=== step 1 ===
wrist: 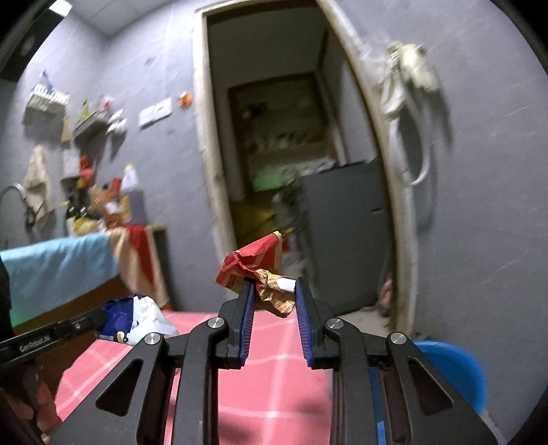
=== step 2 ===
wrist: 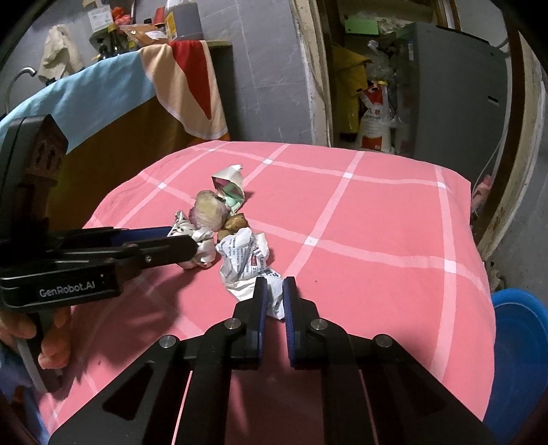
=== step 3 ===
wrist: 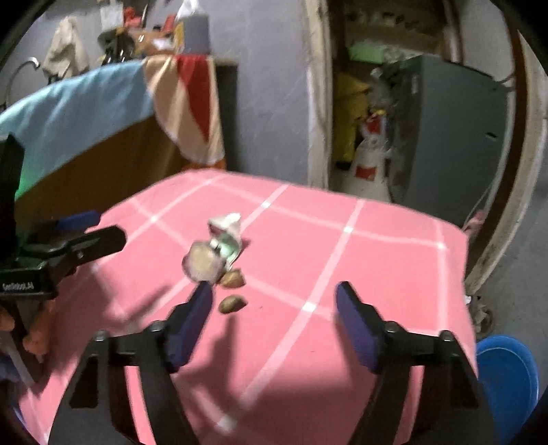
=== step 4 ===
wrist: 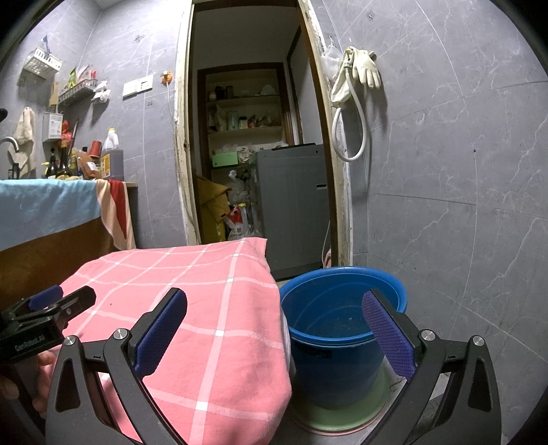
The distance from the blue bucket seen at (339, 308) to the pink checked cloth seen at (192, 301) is 39.4 cm.
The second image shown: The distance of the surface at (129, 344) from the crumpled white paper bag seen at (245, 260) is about 10.6 cm.
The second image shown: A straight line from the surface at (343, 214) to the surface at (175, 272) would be 14.8 cm long.
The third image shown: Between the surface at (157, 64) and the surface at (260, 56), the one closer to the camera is the surface at (157, 64).
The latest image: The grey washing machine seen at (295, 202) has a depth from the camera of 128.9 cm.
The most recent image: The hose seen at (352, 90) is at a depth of 70.1 cm.
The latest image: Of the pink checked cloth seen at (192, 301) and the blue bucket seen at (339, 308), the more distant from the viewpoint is the blue bucket.
